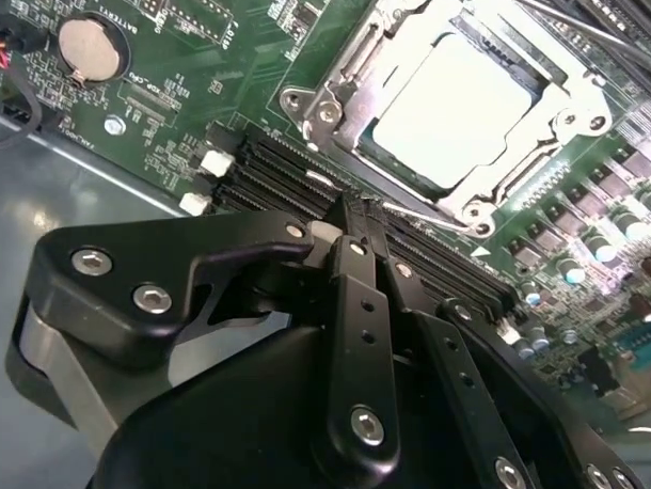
Along the viewing direction, how far away is the coin battery near x=91, y=46? Answer: 13.9cm
How much farther from the camera is pixel x=636, y=371 than pixel x=218, y=284? Answer: 11.1cm
In this photo, does pixel x=394, y=58 lie less than 24cm from the point the shot was taken from? Answer: yes
Can you tell how far pixel x=41, y=446 is from the camera? Answer: 24.3cm
Answer this for the image: pixel x=40, y=119 closer to the camera than pixel x=208, y=239? Answer: no
Depth to the cover near x=337, y=90, please. Answer: 14.3cm
